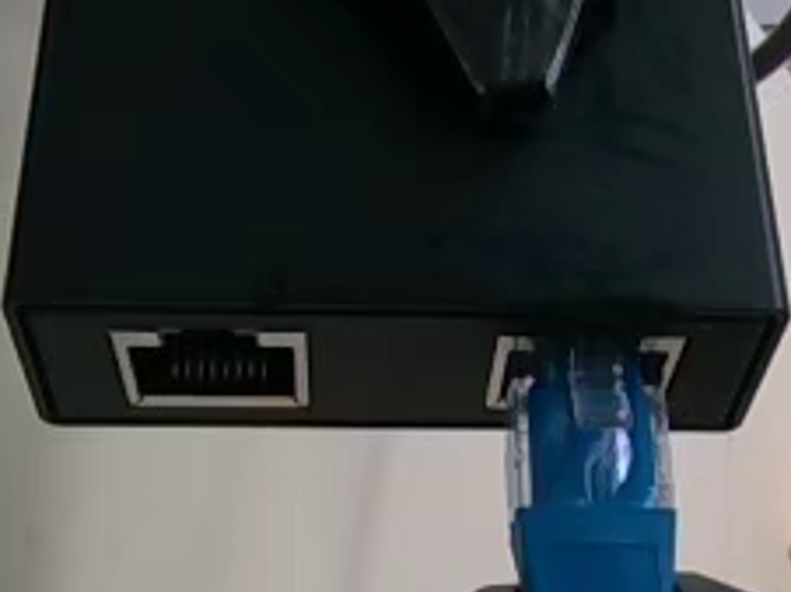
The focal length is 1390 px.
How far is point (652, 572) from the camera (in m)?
0.094
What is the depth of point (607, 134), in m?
0.109
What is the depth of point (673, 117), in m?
0.110
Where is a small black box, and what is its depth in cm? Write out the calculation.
Position in the image: (274, 222)
Opposite edges: (31, 137), (762, 145)
Span in pixels = √((762 − 31)² + (145 − 137)²) = 731 px
Actual span ≈ 5.7 cm
Distance = focal length × actual span ÷ span in pixels = 1390 × 5.7 ÷ 731 = 10.8 cm
